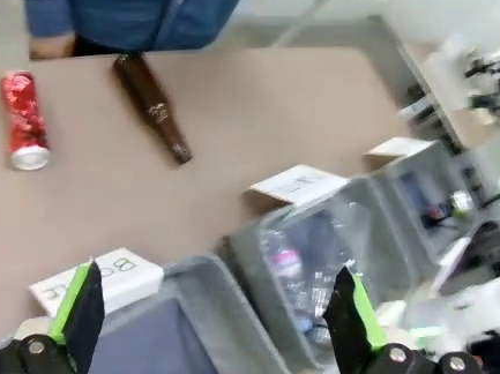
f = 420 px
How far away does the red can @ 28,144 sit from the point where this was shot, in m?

The z-distance from the camera to the red can @ 28,144 is 0.447m.

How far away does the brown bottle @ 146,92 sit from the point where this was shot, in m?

The z-distance from the camera to the brown bottle @ 146,92 is 0.543m.

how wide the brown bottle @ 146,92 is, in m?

Measured across, the brown bottle @ 146,92 comes to 0.042m.

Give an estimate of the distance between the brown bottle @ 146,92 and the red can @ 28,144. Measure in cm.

In the real scene, the brown bottle @ 146,92 and the red can @ 28,144 are separated by 17.6cm, point to point.

